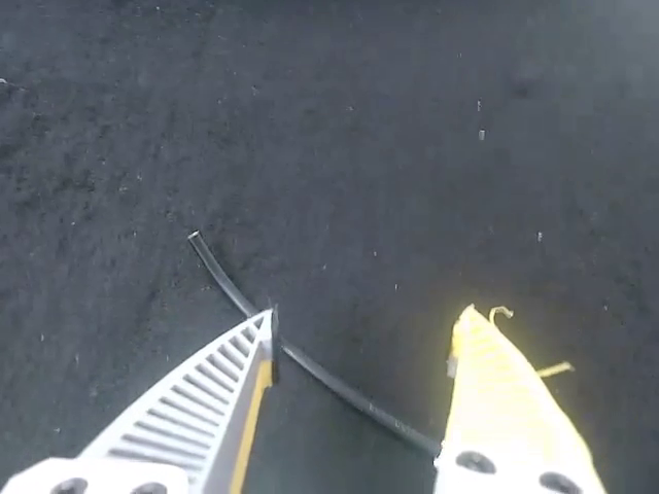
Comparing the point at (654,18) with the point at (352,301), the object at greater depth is the point at (654,18).
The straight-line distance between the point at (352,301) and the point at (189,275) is 7.0 centimetres.
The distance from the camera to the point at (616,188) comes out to 25.6 centimetres.
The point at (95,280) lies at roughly 19.1 centimetres from the camera.
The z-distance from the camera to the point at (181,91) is 23.9 centimetres.
